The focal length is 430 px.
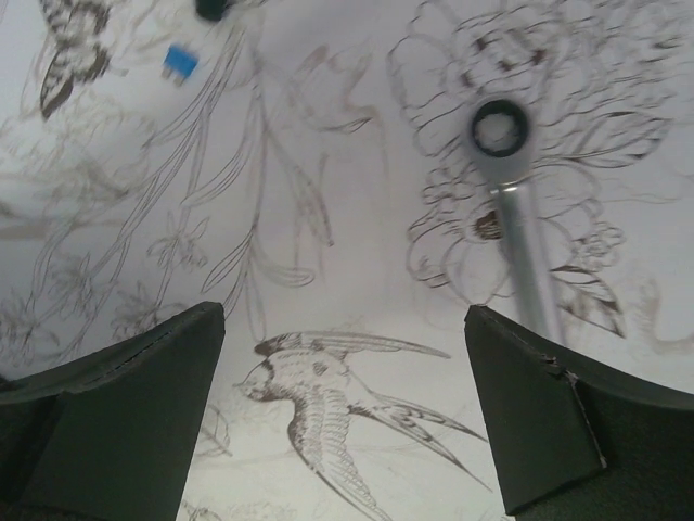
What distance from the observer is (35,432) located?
2.40 inches

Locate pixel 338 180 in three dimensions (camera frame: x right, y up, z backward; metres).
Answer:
(-0.006, 0.045, -0.235)

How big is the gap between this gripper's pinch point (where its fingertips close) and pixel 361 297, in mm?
86

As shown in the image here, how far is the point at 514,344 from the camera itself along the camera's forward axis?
0.108 metres

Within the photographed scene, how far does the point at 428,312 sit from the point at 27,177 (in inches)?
10.71

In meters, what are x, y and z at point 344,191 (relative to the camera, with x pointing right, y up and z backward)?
(-0.003, 0.039, -0.234)

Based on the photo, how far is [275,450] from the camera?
0.813ft

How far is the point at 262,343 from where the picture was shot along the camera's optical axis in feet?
0.811

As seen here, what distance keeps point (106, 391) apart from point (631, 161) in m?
0.234

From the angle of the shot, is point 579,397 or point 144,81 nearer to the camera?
point 579,397

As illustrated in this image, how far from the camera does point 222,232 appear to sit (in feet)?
0.821

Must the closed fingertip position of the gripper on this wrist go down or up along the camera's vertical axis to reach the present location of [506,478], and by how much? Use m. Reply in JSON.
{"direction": "down", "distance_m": 0.040}

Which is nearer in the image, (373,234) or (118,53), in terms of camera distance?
(373,234)

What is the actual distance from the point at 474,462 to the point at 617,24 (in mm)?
232

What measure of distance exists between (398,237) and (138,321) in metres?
0.169

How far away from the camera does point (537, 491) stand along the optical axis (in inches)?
3.73

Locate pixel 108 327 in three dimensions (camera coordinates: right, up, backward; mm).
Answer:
(-153, -41, -268)

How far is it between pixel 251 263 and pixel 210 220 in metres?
0.036

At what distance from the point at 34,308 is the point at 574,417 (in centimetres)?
32.2

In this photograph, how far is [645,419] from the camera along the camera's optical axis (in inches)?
2.39

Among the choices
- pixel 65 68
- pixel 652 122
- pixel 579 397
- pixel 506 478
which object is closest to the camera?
pixel 579 397

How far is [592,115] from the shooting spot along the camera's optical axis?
0.208 m

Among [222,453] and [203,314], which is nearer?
[203,314]

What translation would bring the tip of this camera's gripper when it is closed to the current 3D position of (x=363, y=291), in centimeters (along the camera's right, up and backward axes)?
(1.3, 0.2, -8.5)

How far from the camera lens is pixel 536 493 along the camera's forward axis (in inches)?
3.76

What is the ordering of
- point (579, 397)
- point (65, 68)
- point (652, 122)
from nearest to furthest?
point (579, 397), point (652, 122), point (65, 68)

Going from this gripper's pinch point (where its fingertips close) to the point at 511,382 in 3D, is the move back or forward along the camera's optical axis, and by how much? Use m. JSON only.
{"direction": "back", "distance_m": 0.038}
